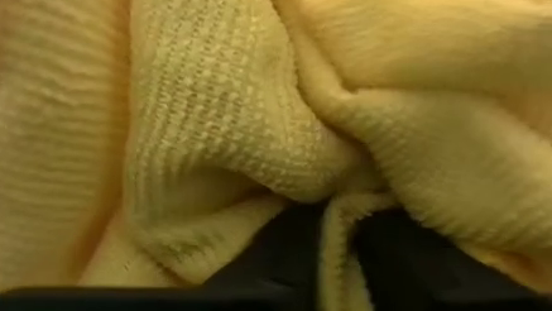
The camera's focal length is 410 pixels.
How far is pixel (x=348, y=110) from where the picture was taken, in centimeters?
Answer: Approx. 8.0 centimeters
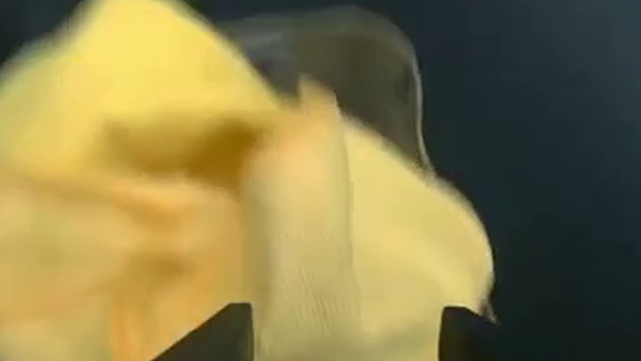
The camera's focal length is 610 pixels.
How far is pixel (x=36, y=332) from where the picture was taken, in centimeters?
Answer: Approx. 17.2 centimeters
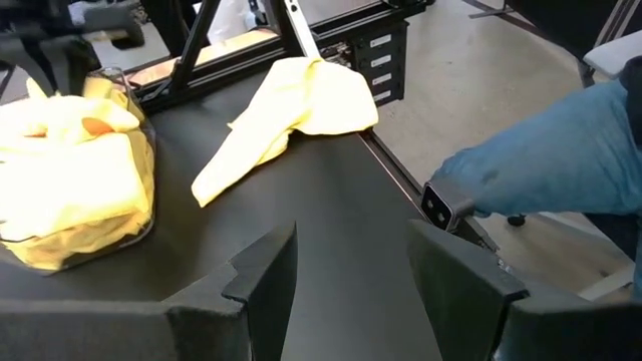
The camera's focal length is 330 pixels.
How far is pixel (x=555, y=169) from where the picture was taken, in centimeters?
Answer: Approx. 63.3 centimeters
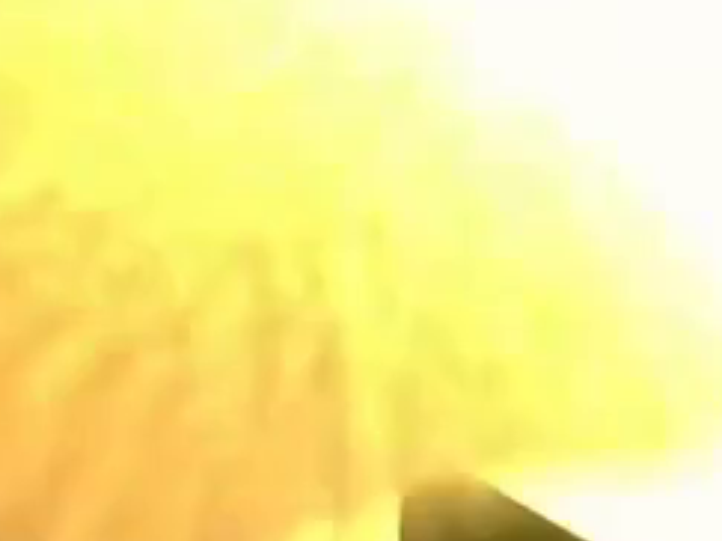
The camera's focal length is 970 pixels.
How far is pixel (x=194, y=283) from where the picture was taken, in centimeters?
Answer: Approx. 9.0 centimeters
